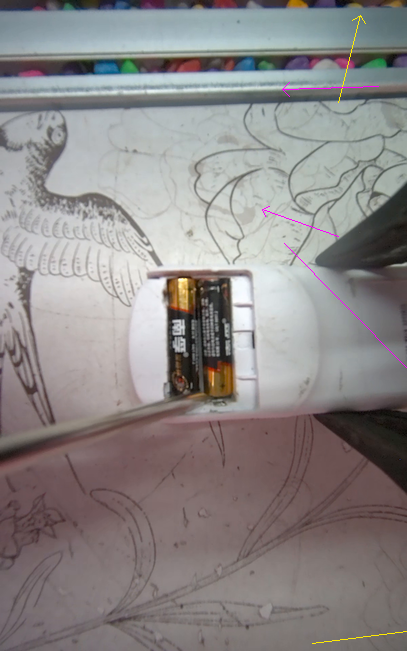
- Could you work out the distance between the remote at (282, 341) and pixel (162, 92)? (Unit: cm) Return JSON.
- {"estimate_cm": 11.9}
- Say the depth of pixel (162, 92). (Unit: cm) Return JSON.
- {"estimate_cm": 10.0}
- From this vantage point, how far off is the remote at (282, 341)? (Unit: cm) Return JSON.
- {"estimate_cm": 8.1}
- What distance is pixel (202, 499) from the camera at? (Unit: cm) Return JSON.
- {"estimate_cm": 9.4}
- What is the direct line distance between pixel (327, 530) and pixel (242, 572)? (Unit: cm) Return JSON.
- {"estimate_cm": 3.7}
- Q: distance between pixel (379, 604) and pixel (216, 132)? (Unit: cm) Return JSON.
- {"estimate_cm": 21.4}
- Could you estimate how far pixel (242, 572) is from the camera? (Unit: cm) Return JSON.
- {"estimate_cm": 9.4}
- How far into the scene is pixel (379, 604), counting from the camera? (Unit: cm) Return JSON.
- {"estimate_cm": 9.7}
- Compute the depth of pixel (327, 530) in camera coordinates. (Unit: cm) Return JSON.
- {"estimate_cm": 9.7}
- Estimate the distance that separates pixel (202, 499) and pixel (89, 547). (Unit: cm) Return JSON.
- {"estimate_cm": 4.6}
